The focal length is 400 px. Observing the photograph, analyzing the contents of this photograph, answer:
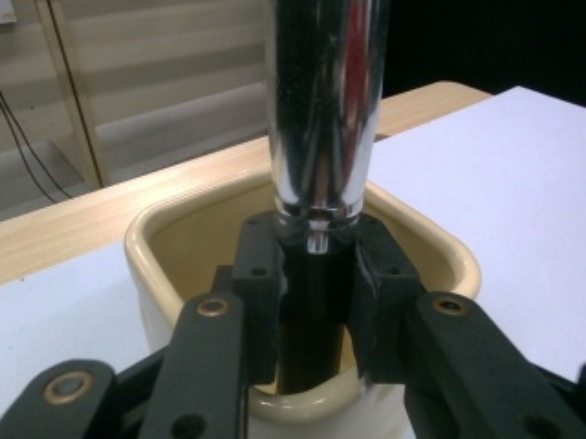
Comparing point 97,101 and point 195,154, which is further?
point 195,154

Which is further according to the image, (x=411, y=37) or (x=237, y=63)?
(x=237, y=63)

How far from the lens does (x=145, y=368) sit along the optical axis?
0.067 metres

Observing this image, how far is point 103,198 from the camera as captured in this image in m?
0.333

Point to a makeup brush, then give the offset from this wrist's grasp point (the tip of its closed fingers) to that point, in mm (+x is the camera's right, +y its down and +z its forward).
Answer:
[323,138], offset (2, -22, -41)

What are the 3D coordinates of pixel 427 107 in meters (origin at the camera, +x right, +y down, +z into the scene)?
(0.173, -0.145, 0.522)

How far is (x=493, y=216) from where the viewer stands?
0.314 meters

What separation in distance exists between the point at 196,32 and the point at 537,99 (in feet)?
3.800

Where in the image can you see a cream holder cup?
(158, 247)

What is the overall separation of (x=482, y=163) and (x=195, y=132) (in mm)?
1464

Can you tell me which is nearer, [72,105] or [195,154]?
[72,105]

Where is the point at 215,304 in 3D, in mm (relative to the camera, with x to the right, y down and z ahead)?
(-14, 15, 71)

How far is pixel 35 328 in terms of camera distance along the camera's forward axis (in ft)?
0.676

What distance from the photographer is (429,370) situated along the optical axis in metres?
0.064

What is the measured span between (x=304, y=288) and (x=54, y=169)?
1478mm

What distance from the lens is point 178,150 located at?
1659 millimetres

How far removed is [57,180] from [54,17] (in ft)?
1.731

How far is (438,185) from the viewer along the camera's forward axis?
1.125 ft

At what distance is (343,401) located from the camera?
6.6 cm
